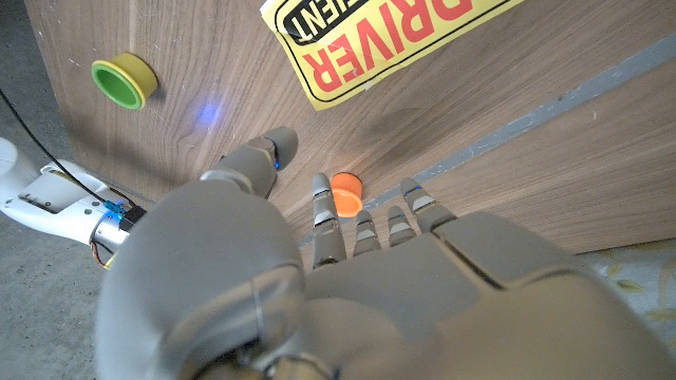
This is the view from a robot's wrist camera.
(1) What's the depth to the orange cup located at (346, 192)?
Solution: around 32 cm
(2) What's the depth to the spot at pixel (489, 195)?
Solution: around 31 cm
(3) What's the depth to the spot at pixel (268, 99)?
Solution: around 28 cm
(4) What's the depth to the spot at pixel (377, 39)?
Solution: around 21 cm
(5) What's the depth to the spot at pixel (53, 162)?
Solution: around 32 cm
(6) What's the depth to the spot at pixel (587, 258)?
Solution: around 34 cm
